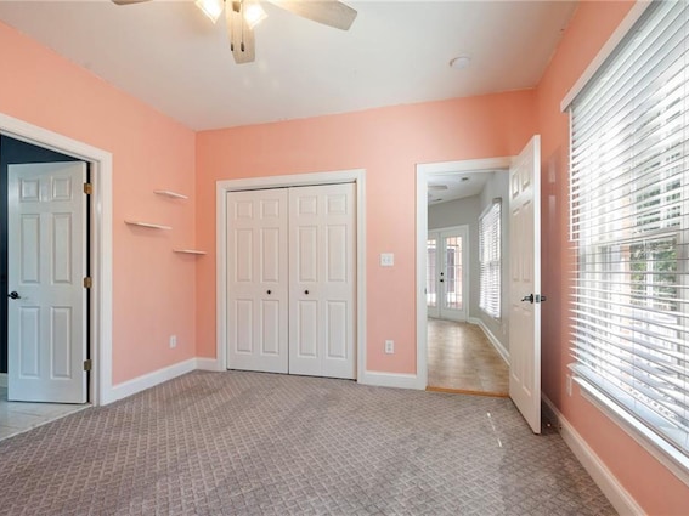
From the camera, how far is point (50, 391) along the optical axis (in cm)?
275

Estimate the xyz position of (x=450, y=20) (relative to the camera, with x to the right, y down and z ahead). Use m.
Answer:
(0.66, -1.50, 2.20)

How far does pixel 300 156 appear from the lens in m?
3.58

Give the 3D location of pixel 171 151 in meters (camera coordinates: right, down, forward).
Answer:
(-1.82, -1.12, 3.53)

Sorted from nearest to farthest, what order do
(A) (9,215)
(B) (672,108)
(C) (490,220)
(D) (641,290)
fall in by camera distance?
(B) (672,108), (D) (641,290), (A) (9,215), (C) (490,220)

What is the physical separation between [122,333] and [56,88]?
1978 mm

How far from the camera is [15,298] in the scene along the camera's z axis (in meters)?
2.79

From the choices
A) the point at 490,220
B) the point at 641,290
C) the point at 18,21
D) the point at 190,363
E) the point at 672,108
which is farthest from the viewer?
the point at 490,220

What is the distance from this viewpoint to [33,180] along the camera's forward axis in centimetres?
279

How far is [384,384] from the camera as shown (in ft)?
10.9

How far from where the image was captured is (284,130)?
11.9 ft

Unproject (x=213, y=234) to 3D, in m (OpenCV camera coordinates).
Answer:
(-1.49, -0.26, 3.82)

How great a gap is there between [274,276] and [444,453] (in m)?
2.32

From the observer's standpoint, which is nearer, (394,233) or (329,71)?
(329,71)

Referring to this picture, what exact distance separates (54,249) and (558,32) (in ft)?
13.5

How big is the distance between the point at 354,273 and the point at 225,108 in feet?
6.78

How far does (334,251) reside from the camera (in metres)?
3.53

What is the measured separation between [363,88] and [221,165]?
1795mm

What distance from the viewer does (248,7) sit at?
176 centimetres

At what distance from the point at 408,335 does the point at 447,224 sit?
16.7ft

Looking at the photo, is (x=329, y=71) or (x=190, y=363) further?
(x=190, y=363)

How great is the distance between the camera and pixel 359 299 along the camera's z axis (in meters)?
3.40

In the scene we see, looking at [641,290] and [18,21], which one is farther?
[18,21]
